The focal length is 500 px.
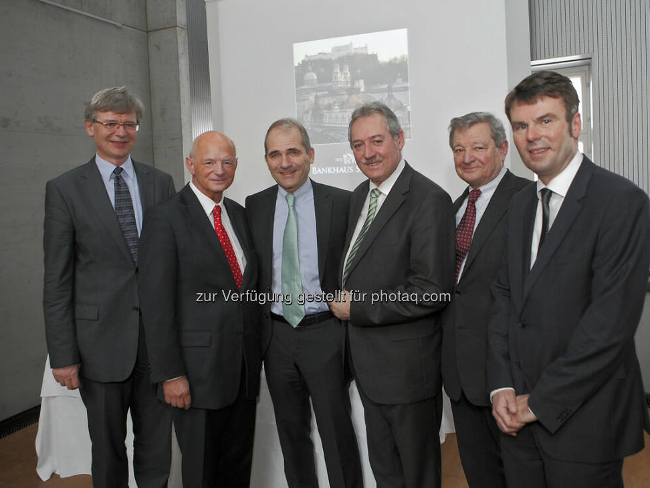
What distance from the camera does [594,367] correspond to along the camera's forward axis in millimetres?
1425

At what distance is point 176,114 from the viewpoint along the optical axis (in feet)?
19.3

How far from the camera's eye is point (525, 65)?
3683 mm

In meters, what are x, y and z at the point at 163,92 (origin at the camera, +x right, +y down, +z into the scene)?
(-1.89, -1.77, 5.90)

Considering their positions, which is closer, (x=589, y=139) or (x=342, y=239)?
(x=342, y=239)

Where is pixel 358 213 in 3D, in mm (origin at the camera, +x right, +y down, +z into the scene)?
(153, -136, 2276)

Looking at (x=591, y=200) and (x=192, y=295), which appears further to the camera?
(x=192, y=295)

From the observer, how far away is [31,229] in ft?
14.7

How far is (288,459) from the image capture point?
2.38 meters

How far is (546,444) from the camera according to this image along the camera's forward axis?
152 centimetres

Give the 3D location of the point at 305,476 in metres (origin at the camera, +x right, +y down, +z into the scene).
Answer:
(-0.09, 1.10, 2.40)

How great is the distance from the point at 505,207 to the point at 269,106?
282 centimetres

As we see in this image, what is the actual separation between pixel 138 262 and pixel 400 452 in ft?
4.54

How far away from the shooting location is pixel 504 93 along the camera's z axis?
3.63 metres

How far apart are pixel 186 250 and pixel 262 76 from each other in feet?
8.62

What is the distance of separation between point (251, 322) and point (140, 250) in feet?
1.87

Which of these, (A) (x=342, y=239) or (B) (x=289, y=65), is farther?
(B) (x=289, y=65)

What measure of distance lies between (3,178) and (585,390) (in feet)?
14.9

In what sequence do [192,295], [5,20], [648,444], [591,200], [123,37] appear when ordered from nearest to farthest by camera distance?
[591,200] < [192,295] < [648,444] < [5,20] < [123,37]

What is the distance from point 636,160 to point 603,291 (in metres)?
3.52

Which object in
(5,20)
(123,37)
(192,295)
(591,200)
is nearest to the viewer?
(591,200)

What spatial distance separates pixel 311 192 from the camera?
2.45 metres

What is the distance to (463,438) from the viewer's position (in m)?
2.16
